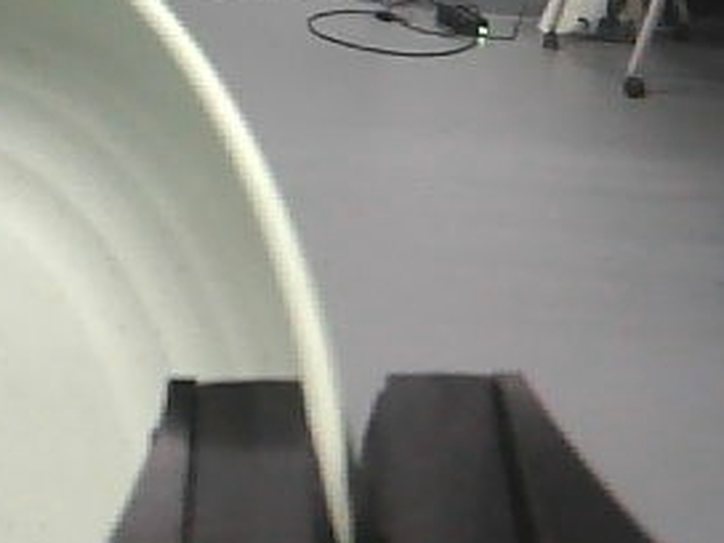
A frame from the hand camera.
camera distance the spot at pixel 395,3 minus the spot at pixel 459,83 = 0.63m
camera distance the spot at pixel 19,358 minus the spot at pixel 235,424 = 0.06m
camera distance the spot at pixel 605,78 minus the spot at pixel 147,14 = 3.40m
lens-to-spot at pixel 405,235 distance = 2.59m
